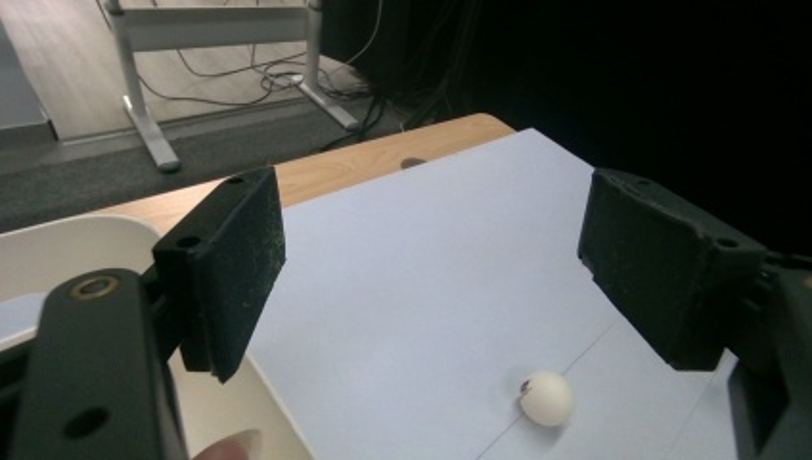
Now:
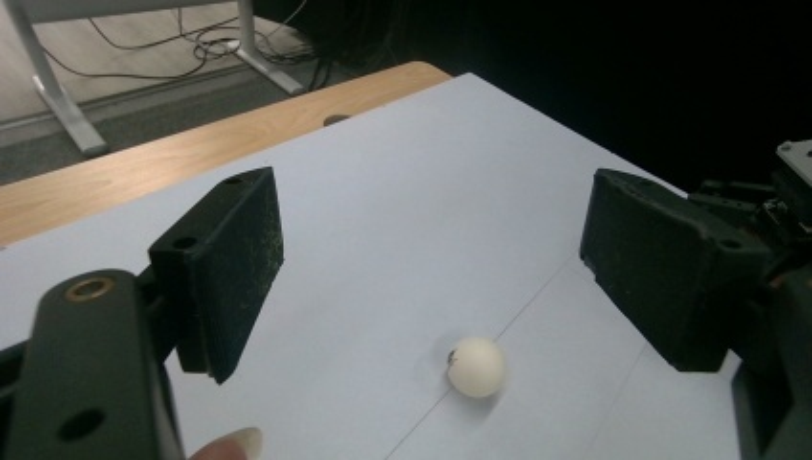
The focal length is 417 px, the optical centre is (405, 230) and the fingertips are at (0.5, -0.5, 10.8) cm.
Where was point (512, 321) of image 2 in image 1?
[575, 360]
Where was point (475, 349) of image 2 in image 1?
[548, 381]
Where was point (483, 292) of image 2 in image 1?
[549, 331]
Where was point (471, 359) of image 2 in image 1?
[545, 390]
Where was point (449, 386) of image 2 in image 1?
[520, 413]
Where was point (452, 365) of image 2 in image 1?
[526, 394]
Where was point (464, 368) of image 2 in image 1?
[538, 398]
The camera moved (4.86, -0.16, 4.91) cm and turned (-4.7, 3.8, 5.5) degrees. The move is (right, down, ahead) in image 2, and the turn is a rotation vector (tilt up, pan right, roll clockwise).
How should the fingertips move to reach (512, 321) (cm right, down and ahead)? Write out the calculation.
Match in image 1: (575, 360)
Lens distortion: small
Without the rotation = (575, 360) rotated by (4.7, -3.8, -5.5) degrees = (550, 306)
Disparity in x = 550 - 512 = 38 px
Pixels from centre = 550 - 405 = 145 px
Depth = (focal length * move right - pixels from centre * move ahead) / disparity = (417 * 4.86 - 145 * 4.91) / 38 = (2026.62 - 711.95) / 38 = 1314.67 / 38 = 34.6 cm
Right of the camera = (x - centre x) * depth / focal length = (512 - 405) * 34.6 / 417 = 8.9 cm
Down from the camera = (y - centre y) * depth / focal length = (321 - 230) * 34.6 / 417 = 7.6 cm
Offset = (right, down, depth) - fingertips = (8.9, 7.6, 34.6) - (0.5, -0.5, 10.8) = (8.4, 8.1, 23.8) cm
Between the fingers? no
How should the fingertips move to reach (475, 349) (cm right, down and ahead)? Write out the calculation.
Match in image 1: (548, 381)
Lens distortion: small
Without the rotation = (548, 381) rotated by (4.7, -3.8, -5.5) degrees = (526, 328)
Disparity in x = 526 - 475 = 51 px
Pixels from centre = 526 - 405 = 121 px
Depth = (focal length * move right - pixels from centre * move ahead) / disparity = (417 * 4.86 - 121 * 4.91) / 51 = (2026.62 - 594.11) / 51 = 1432.51 / 51 = 28.1 cm
Right of the camera = (x - centre x) * depth / focal length = (475 - 405) * 28.1 / 417 = 4.7 cm
Down from the camera = (y - centre y) * depth / focal length = (349 - 230) * 28.1 / 417 = 8.0 cm
Offset = (right, down, depth) - fingertips = (4.7, 8.0, 28.1) - (0.5, -0.5, 10.8) = (4.2, 8.5, 17.3) cm
Between the fingers? no
